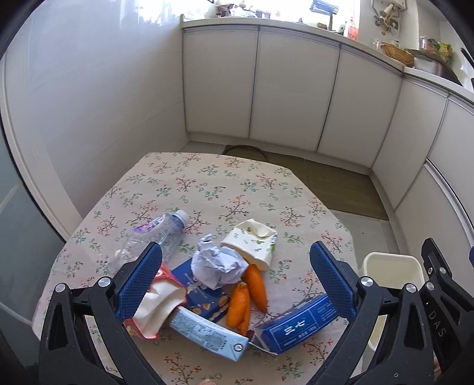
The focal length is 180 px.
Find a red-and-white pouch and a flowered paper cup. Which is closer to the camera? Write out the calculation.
Red-and-white pouch: at (156, 305), depth ≈ 16.1 cm
Flowered paper cup: at (251, 243), depth ≈ 29.3 cm
Depths: 16.1 < 29.3
Closer: red-and-white pouch
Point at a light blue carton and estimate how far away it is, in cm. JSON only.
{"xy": [207, 332], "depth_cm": 16.5}
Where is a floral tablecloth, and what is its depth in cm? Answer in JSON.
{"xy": [207, 184], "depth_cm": 42.9}
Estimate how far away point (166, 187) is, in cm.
41.6
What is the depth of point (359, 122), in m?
0.779
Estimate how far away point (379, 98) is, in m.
0.647
